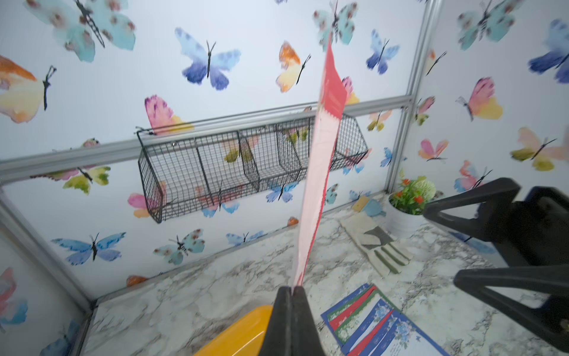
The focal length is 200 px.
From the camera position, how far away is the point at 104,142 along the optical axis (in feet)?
1.430

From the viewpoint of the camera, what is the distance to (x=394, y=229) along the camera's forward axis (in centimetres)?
71.8

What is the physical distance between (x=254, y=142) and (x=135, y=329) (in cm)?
54.3

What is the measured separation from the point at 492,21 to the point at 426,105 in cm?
25.0

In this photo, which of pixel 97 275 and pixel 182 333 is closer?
pixel 182 333

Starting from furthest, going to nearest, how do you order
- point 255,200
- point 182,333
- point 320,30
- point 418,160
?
point 418,160 > point 255,200 > point 320,30 > point 182,333

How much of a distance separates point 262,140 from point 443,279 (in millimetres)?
657

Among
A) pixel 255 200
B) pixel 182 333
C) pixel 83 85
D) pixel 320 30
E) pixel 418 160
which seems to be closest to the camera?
pixel 83 85

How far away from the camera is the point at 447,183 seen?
0.749m

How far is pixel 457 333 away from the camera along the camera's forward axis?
47.5cm

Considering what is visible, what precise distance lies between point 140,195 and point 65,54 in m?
0.292

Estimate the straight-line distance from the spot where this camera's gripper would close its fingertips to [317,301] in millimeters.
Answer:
525

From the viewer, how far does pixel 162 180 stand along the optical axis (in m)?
0.504

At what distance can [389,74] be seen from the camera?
706 millimetres

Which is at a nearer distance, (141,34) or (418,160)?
(141,34)

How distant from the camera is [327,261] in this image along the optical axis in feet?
2.122

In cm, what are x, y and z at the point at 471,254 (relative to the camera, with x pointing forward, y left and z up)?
(65.7, -60.9, -22.4)

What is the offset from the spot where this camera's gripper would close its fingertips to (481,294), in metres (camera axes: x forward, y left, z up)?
(0.049, -0.142, -0.026)

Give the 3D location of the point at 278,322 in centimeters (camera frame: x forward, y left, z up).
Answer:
(7.0, 0.3, -4.6)

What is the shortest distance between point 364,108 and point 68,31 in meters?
0.750

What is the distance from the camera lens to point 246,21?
45.4cm

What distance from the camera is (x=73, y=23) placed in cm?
34.9

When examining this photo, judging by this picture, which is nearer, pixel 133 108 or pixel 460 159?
pixel 133 108

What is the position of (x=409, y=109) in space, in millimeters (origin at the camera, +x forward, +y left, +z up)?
(791, -487, 267)

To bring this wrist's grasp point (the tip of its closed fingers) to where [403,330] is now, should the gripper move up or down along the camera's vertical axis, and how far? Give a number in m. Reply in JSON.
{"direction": "down", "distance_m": 0.285}

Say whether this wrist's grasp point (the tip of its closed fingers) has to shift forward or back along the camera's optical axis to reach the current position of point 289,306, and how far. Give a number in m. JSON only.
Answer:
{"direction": "back", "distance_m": 0.017}

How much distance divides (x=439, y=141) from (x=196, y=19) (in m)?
0.840
